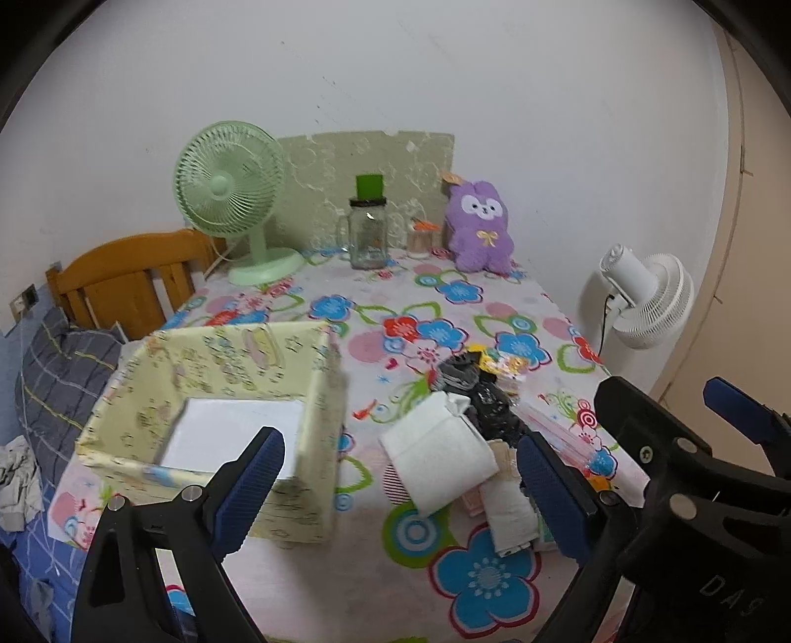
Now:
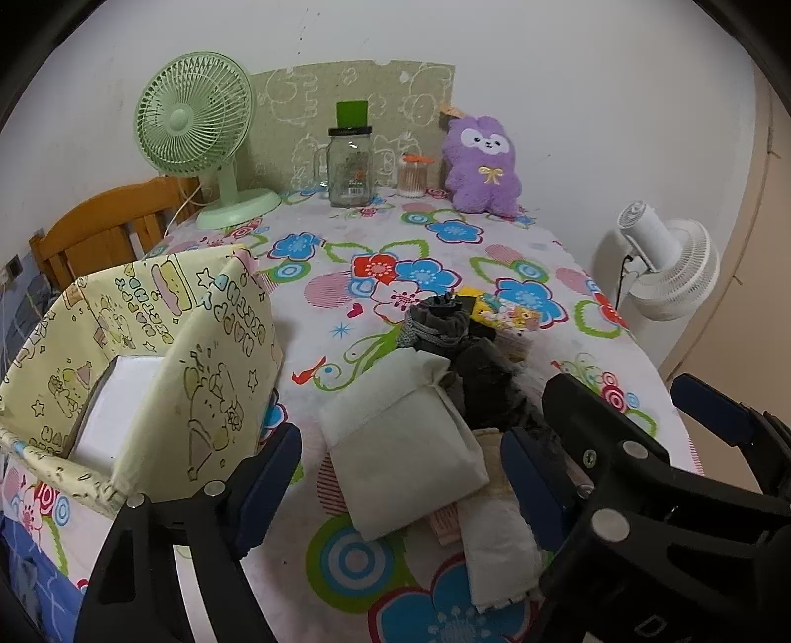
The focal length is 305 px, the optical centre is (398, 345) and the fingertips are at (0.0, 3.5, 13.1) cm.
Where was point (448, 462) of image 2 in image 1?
[472, 462]
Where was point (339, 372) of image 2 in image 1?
[388, 410]
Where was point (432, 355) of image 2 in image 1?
[458, 395]
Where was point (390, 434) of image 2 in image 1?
[434, 447]
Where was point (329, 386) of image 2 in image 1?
[382, 420]
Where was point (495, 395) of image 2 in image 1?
[498, 419]
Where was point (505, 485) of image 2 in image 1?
[511, 473]
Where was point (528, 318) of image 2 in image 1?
[520, 364]
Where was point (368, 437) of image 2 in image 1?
[420, 450]
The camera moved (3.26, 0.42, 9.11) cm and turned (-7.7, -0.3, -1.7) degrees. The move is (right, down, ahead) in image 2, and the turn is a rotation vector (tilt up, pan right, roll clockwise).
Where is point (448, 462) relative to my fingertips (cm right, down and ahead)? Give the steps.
Match in image 1: (472, 462)
Lens distortion: too large to triangulate
Depth ≈ 13.1 cm
Right of the camera ≈ 2.3 cm
Down from the camera ≈ 5.3 cm
From the fingertips = (right, down, depth) − fingertips = (2.3, 5.3, 13.1) − (0.0, 3.5, 13.1) = (2.3, 1.8, 0.0) cm
Would the fingertips close on that exact spot? maybe
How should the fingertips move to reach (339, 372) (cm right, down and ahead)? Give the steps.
Match in image 1: (388, 410)
Lens distortion: small
With the camera's turn undone = (388, 410) rotated by (7.7, 0.3, 1.7) degrees = (388, 368)
Shift in x = 388 − 339 = 49 px
Pixels from centre = 388 − 398 = -10 px
Depth = (focal length × move right − pixels from centre × move ahead) / shift = (305 × 3.26 − (-10) × 9.11) / 49 = (994.3 − (-91.1)) / 49 = 1085.4 / 49 = 22.2 cm
Right of the camera = (x − centre x) × depth / focal length = (339 − 398) × 22.2 / 305 = -4.3 cm
Down from the camera = (y − centre y) × depth / focal length = (372 − 345) × 22.2 / 305 = 2.0 cm
From the fingertips = (right, down, depth) − fingertips = (-4.3, 2.0, 22.2) − (0.0, 3.5, 13.1) = (-4.3, -1.5, 9.1) cm
Would the fingertips close on that exact spot? no
